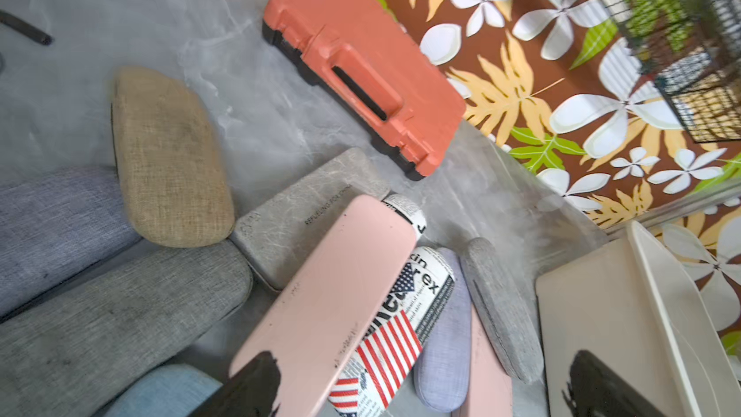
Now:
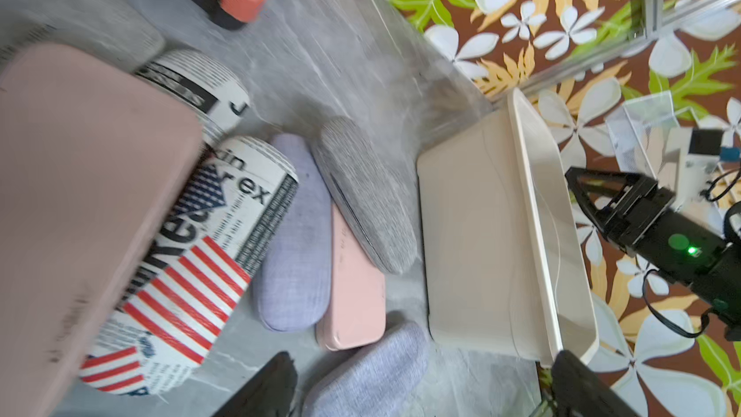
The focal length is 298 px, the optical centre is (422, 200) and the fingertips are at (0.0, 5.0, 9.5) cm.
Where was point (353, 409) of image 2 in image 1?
out of view
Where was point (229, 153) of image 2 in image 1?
[418, 256]
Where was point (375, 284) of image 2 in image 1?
[503, 389]
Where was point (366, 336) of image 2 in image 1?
out of view
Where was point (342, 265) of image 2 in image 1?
[477, 360]
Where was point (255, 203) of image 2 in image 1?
[430, 292]
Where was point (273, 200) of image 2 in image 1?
[440, 292]
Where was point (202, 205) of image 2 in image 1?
[402, 288]
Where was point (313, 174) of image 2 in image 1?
[460, 279]
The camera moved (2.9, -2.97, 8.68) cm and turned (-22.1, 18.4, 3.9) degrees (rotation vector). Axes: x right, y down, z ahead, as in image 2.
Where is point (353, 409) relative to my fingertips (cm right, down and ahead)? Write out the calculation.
In image 1: out of view, so can't triangulate
Depth ≈ 25.4 cm
Right of the camera ≈ -5.9 cm
Down from the camera ≈ 16.7 cm
From the fingertips = (right, down, depth) − fingertips = (-5.9, 16.7, 25.4) − (0.0, 5.0, 9.5) = (-5.9, 11.7, 15.9) cm
If I closed now, would that point be between the fingertips? no
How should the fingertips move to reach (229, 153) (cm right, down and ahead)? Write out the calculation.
In image 1: (418, 256)
Lens distortion: small
With the camera's turn undone = (418, 256) rotated by (22.1, -18.4, -3.9) degrees = (317, 142)
Parallax in x = 317 − 229 = 88 px
Pixels from centre = 317 − 422 = -105 px
Depth = (focal length × move right − pixels from centre × move ahead) / parallax = (298 × 2.9 − (-105) × 8.68) / 88 = (864.2 − (-911.4)) / 88 = 1775.6 / 88 = 20.2 cm
Right of the camera ≈ -13.1 cm
Down from the camera ≈ -3.0 cm
From the fingertips = (right, down, depth) − fingertips = (-13.1, -3.0, 20.2) − (0.0, 5.0, 9.5) = (-13.1, -8.0, 10.7) cm
If I closed now, would that point be between the fingertips? no
